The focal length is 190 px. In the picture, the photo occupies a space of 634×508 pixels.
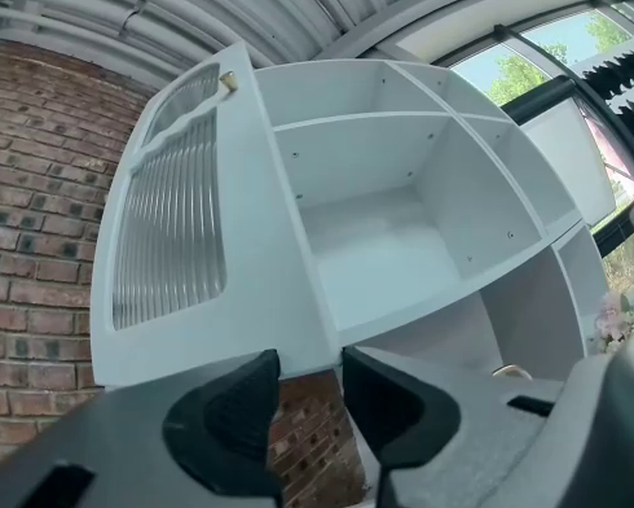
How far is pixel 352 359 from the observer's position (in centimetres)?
8.5

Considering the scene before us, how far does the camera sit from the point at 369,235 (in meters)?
0.497

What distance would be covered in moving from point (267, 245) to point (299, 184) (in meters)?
0.345

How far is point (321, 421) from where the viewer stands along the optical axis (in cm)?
65.2

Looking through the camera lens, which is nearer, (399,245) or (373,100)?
(399,245)

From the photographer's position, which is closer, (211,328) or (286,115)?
(211,328)

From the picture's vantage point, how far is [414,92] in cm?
40.7

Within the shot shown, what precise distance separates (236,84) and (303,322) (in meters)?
0.251

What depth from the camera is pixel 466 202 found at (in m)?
0.390

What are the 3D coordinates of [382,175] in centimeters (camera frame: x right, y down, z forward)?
(17.2, -20.4, 48.0)

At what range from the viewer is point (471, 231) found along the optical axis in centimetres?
39.7

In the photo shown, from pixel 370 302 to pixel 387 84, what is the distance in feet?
2.125

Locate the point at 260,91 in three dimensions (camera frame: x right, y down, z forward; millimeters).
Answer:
(-156, -469, 453)

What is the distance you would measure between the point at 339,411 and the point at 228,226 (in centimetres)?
99.5

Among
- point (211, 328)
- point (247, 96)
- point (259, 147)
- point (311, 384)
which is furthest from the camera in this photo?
point (311, 384)

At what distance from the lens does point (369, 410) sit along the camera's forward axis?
0.071 meters

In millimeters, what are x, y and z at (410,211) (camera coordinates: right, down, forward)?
(266, -119, 521)

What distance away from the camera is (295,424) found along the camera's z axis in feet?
1.853

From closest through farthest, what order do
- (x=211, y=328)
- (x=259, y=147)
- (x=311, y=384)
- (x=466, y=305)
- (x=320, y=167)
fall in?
1. (x=211, y=328)
2. (x=259, y=147)
3. (x=320, y=167)
4. (x=466, y=305)
5. (x=311, y=384)

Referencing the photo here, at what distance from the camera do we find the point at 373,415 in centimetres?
6.8

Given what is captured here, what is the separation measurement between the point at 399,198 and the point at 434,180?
109mm

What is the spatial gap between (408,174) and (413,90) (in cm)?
23.6

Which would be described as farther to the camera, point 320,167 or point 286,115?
point 286,115
